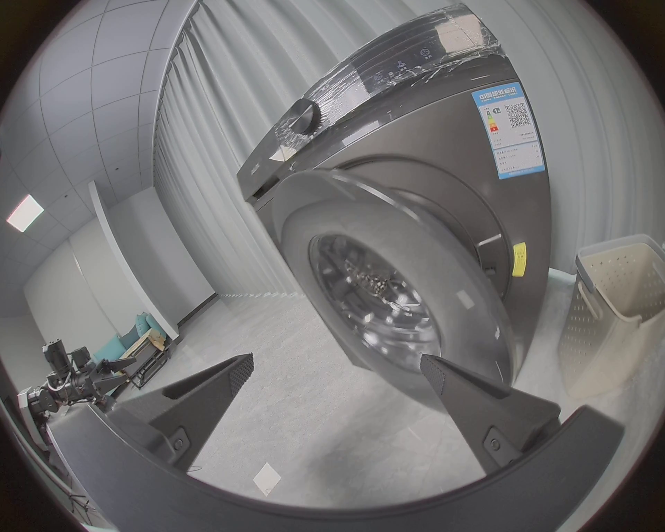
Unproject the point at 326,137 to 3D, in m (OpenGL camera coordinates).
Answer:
(-0.011, 0.201, -0.246)

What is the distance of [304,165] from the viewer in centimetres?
29.8

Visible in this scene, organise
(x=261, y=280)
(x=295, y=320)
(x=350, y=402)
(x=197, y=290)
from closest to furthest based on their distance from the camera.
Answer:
(x=350, y=402) < (x=295, y=320) < (x=261, y=280) < (x=197, y=290)

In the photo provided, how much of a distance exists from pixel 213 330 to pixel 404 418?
2272mm

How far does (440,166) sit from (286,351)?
3.733 feet

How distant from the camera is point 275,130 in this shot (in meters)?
0.289

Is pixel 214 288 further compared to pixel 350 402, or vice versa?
pixel 214 288

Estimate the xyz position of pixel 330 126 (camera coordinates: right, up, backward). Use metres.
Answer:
(-0.003, 0.209, -0.229)

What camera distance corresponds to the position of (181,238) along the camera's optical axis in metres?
2.875

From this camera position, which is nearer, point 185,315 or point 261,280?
point 261,280

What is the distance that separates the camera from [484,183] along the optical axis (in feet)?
0.571

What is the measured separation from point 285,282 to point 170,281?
2.973 m

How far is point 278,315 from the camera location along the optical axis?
1.490 m

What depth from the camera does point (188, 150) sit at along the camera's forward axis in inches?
51.73

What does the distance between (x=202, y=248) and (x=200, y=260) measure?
0.566 m

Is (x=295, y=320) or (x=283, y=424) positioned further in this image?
(x=295, y=320)

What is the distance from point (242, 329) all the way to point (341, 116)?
6.001 feet

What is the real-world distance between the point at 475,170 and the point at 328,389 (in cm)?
84.3

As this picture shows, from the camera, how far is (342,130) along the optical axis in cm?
22.8

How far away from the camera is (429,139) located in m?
0.182

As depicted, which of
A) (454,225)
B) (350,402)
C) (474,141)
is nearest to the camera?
(474,141)

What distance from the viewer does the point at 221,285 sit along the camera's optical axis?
2867 millimetres

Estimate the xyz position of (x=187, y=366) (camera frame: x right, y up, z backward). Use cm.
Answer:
(-148.0, -103.4, -136.7)
